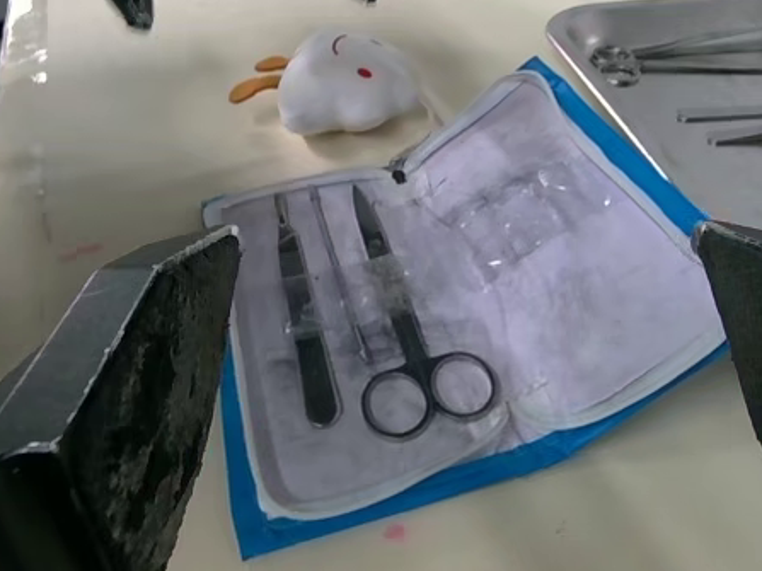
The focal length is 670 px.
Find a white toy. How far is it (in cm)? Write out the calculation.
Pixel: (348, 80)
Endpoints: (235, 86), (412, 78)
Size in pixels = √((412 − 235)² + (86 − 78)²) = 177 px
True size ≈ 9.6 cm
Depth = focal length × true size / size in pixels = 670 × 9.6 / 177 = 36.3 cm
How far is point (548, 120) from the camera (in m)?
0.30
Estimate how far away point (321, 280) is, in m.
0.24
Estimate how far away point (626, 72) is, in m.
0.38
